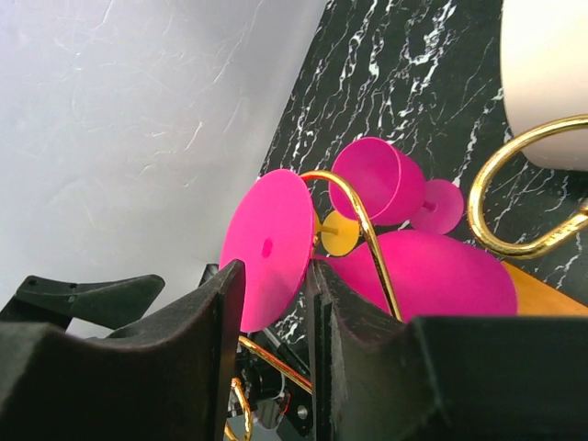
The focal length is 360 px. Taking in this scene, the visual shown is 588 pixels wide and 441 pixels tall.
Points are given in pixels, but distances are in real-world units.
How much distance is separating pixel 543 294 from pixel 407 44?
0.39m

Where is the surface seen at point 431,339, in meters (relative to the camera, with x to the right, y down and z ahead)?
(0.014, 0.012, 0.038)

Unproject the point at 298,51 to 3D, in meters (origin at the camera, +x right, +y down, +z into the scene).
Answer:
(0.007, -0.331, 0.693)

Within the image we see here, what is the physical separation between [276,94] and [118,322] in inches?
20.99

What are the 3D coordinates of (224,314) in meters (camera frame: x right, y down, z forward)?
(-0.021, 0.027, 0.109)

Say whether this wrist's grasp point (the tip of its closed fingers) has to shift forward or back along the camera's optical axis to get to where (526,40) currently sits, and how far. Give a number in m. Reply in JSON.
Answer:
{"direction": "forward", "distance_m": 0.051}

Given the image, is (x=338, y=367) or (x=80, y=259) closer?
(x=338, y=367)

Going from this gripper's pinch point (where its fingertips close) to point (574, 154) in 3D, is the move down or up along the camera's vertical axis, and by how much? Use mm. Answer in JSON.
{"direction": "up", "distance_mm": 63}

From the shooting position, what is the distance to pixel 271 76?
69.8cm

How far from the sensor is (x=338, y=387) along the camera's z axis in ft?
0.27

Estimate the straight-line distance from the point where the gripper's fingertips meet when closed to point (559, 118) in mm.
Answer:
196

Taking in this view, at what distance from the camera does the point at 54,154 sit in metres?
0.54

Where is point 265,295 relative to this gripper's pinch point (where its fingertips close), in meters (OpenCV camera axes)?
(-0.005, 0.014, 0.007)

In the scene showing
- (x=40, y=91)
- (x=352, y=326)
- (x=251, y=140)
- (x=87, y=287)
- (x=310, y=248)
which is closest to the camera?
(x=352, y=326)

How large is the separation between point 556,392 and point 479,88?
49.7 cm

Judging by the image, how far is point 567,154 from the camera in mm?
243

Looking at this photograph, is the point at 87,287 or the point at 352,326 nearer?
the point at 352,326

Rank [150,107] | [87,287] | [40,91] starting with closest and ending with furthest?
[87,287]
[40,91]
[150,107]

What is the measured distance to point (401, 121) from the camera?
0.52 m

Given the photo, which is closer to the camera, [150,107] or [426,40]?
[426,40]

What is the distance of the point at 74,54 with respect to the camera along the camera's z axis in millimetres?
504

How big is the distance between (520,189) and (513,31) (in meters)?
0.24

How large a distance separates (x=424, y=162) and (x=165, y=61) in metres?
0.43

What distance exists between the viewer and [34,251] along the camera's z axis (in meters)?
0.59

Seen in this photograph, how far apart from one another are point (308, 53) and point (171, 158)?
32.4cm

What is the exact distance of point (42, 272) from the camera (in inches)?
24.02

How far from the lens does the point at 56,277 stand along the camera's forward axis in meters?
0.63
